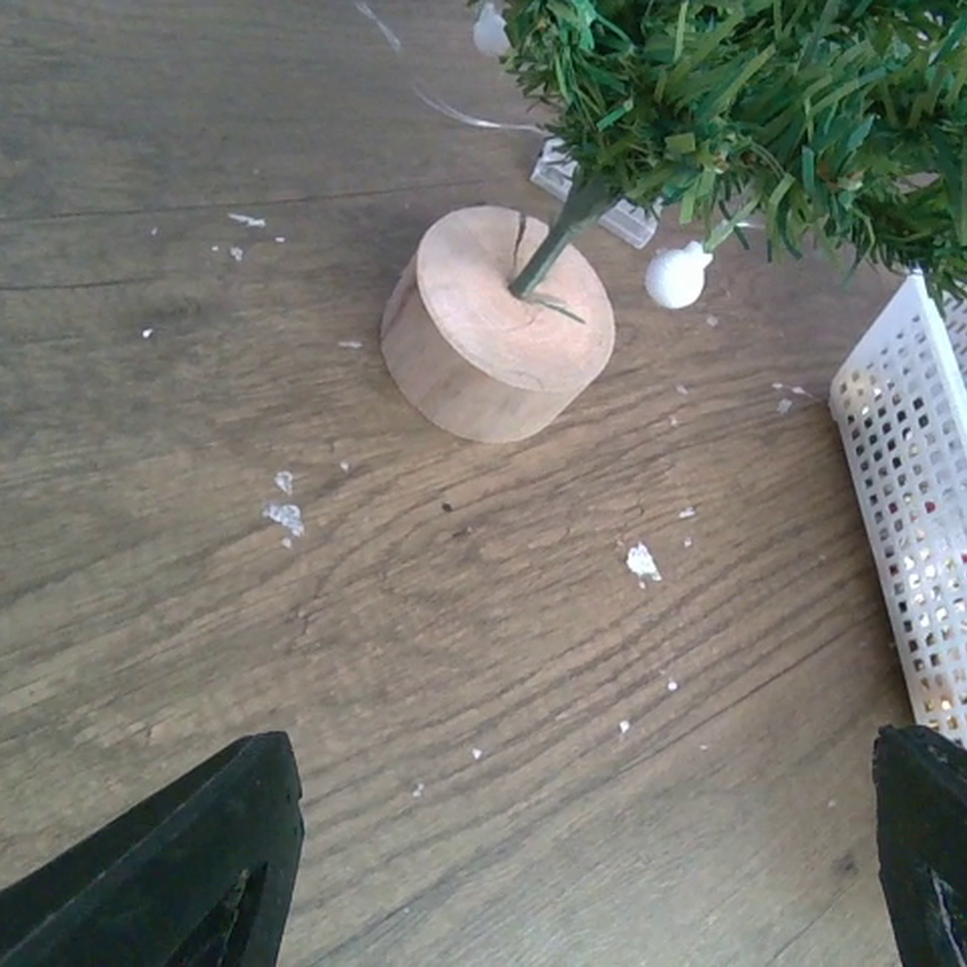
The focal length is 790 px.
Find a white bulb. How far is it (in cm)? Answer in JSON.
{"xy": [677, 272], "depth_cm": 20.6}
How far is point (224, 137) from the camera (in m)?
0.355
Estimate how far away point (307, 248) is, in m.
0.354
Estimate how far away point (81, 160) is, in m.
0.317
